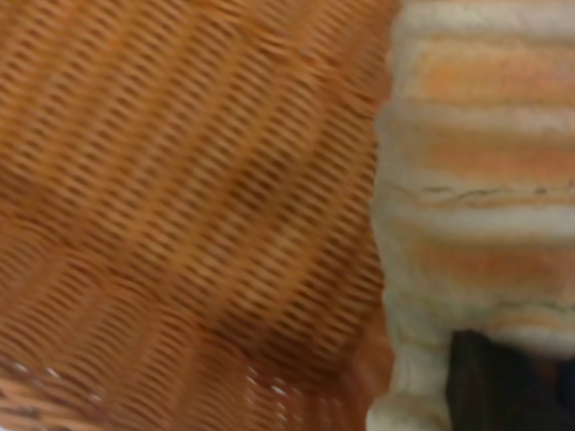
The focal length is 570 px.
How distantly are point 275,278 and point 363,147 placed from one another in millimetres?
71

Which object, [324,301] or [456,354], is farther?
[324,301]

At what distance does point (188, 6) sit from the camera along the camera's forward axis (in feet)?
0.809

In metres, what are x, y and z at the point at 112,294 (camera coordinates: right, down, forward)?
(-0.073, 0.033, 0.237)

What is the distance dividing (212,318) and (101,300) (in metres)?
0.049

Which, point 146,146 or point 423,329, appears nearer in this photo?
point 423,329

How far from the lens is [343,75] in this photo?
0.826ft

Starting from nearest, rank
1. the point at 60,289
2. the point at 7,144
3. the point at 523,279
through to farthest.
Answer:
the point at 523,279 < the point at 60,289 < the point at 7,144

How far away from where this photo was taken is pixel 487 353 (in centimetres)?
10.0

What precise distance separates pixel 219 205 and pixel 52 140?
0.250 ft

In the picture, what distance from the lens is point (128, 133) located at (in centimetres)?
24.8

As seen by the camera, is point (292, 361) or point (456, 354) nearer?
point (456, 354)

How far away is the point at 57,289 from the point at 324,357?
11.7 centimetres

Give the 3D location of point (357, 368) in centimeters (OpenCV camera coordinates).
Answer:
(3.1, 6.8, 25.3)

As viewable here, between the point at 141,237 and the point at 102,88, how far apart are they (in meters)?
0.066

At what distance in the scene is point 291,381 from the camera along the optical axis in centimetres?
25.6

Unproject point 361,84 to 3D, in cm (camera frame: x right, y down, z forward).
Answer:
(3.2, -5.7, 25.2)

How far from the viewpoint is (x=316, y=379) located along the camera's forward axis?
258 millimetres

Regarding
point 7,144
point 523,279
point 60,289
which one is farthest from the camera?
point 7,144

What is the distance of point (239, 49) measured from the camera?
9.81 inches

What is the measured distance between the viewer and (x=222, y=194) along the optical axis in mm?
252

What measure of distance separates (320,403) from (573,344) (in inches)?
6.67

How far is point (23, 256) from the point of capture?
0.226m
